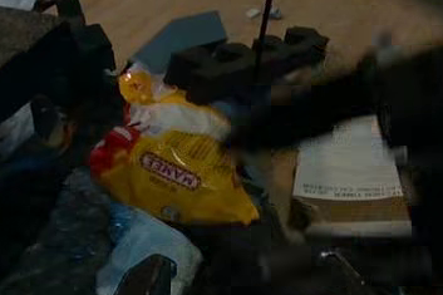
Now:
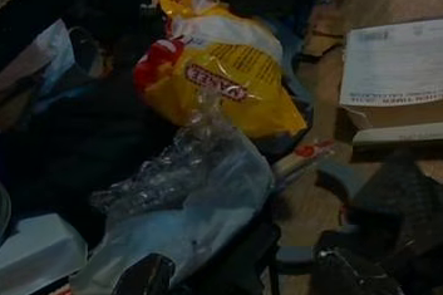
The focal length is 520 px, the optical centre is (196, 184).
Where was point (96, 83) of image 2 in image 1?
[54, 155]
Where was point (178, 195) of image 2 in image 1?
hidden
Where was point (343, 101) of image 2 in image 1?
[296, 191]
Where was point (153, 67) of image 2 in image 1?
[109, 154]
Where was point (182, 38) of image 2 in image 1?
[139, 124]
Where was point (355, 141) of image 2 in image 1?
[307, 232]
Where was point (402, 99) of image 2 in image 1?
[351, 195]
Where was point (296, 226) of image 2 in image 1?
out of view
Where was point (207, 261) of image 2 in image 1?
out of view
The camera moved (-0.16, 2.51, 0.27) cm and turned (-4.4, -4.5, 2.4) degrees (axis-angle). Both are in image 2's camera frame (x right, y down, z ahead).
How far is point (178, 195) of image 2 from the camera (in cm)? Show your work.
Match in image 1: hidden, so can't triangulate
Depth by eye ≈ 22.4 cm
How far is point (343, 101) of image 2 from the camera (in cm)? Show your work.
Match in image 1: (296, 191)
Lens distortion: small
With the camera's turn undone = (296, 191) rotated by (4.4, 4.5, -2.4) degrees = (339, 146)
Shift in y = 146 - 101 = 45 px
Pixels from centre = 146 - 184 = -38 px
Depth = (focal length · move down - pixels from centre · move ahead) / shift = (520 · 2.51 - (-38) · 0.27) / 45 = (1305.2 - (-10.26)) / 45 = 1315.46 / 45 = 29.2 cm
